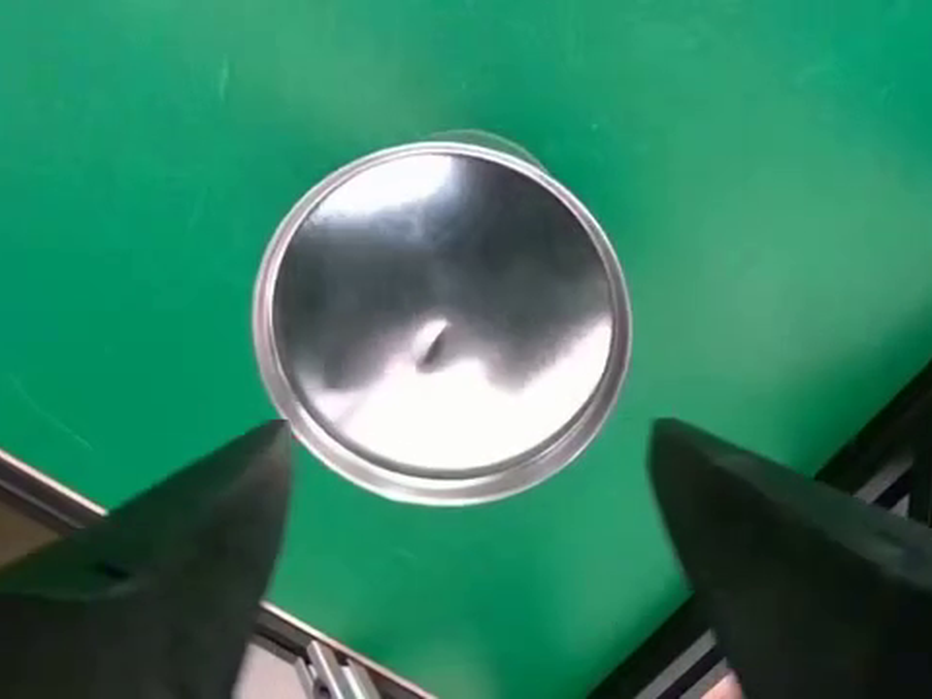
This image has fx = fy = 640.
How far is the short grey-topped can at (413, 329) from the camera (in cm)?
11.8
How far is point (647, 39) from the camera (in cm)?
19.4
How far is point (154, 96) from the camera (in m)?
0.227
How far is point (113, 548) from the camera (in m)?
0.064
